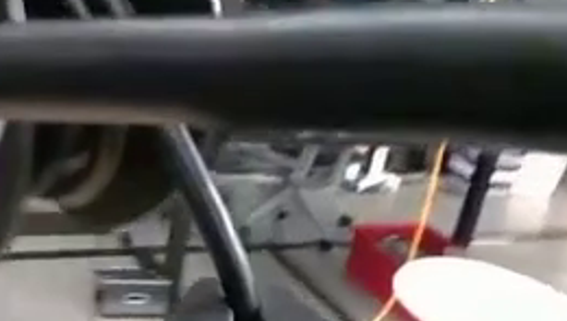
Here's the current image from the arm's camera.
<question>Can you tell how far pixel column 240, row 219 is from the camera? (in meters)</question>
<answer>3.49</answer>
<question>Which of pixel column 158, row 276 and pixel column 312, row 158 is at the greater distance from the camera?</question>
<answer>pixel column 312, row 158</answer>
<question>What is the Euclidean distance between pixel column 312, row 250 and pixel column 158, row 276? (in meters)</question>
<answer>0.97</answer>
